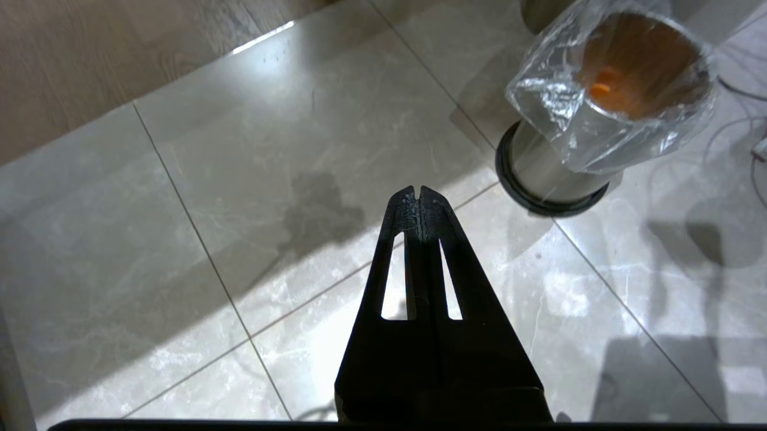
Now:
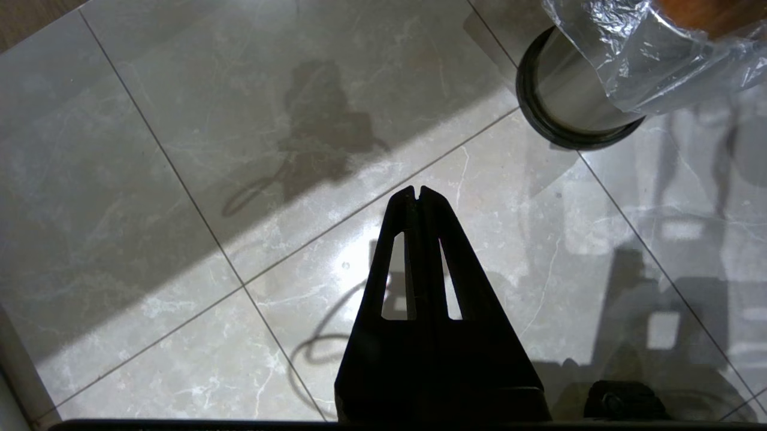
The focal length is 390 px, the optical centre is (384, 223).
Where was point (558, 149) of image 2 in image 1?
[535, 217]
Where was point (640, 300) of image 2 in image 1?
[623, 355]
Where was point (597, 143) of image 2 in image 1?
[568, 211]
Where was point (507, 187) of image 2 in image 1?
[492, 249]
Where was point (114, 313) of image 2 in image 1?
[122, 364]
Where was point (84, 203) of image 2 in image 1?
[111, 260]
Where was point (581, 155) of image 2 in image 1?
[556, 222]
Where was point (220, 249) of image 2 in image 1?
[231, 303]
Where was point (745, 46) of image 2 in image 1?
[656, 124]
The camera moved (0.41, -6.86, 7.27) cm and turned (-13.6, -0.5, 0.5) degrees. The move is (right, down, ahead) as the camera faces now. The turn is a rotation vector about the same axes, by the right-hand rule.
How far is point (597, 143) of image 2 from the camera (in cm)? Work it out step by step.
Same point in image 1: (568, 211)
Lens distortion: small
Corrected for the turn = (568, 211) rotated by (13.6, 0.5, -0.5) degrees = (579, 114)
Shift in y = 114 - 143 = -29 px
Pixels from centre = 114 - 223 = -109 px
Depth = (focal length × move down - pixels from centre × move ahead) / shift = (390 × (-6.86) - (-109) × 7.27) / (-29) = (-2675.4 - (-792.43)) / (-29) = -1882.97 / (-29) = 64.9 cm
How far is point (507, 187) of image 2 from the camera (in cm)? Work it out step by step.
Same point in image 1: (492, 249)
Lens distortion: small
Corrected for the turn = (492, 249) rotated by (13.6, 0.5, -0.5) degrees = (497, 155)
Shift in y = 155 - 187 = -32 px
Pixels from centre = 155 - 223 = -68 px
Depth = (focal length × move down - pixels from centre × move ahead) / shift = (390 × (-6.86) - (-68) × 7.27) / (-32) = (-2675.4 - (-494.36)) / (-32) = -2181.04 / (-32) = 68.2 cm
